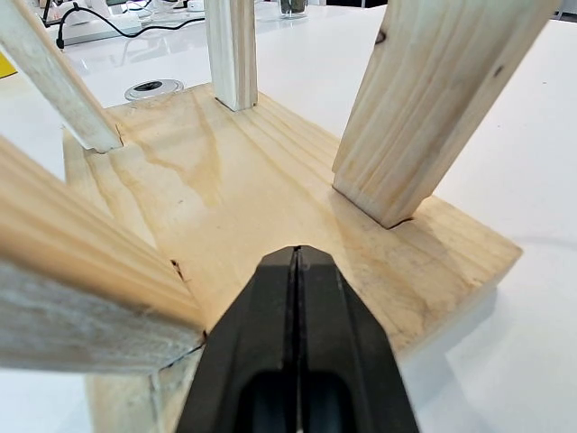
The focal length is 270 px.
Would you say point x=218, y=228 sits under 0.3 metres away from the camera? yes
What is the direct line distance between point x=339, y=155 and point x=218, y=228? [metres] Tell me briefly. Measured in 3D, the distance from point x=339, y=155 to point x=218, y=228 is 0.067 metres.
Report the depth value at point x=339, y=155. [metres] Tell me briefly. Measured from the camera, point x=339, y=155 is 0.131 metres away.
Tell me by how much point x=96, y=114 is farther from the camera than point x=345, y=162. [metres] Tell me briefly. Relative to the camera, point x=96, y=114 is deeper than point x=345, y=162 by 0.037 metres.
